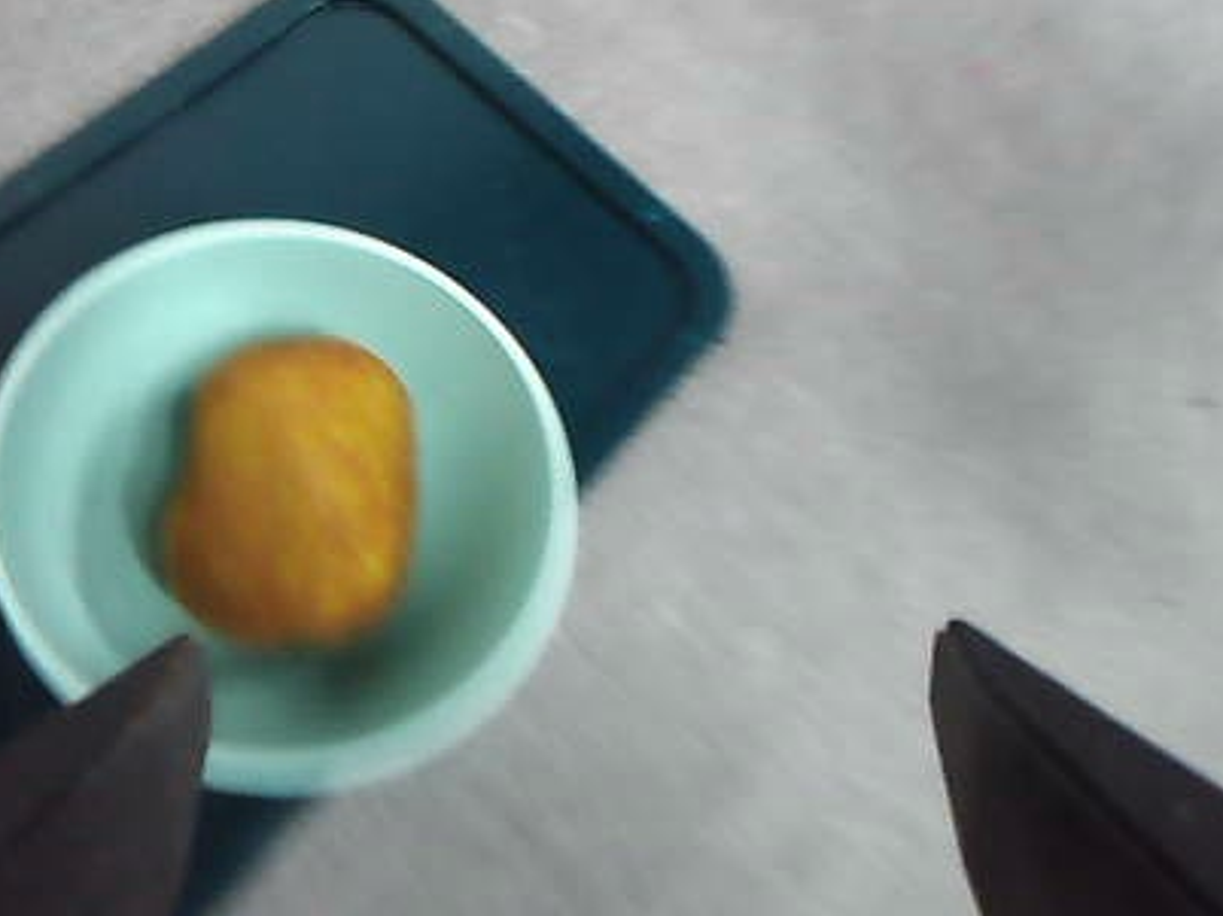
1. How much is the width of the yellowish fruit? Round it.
5 cm wide.
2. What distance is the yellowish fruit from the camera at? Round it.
30 cm, roughly.
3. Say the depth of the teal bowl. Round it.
The teal bowl sits about 30 cm away.
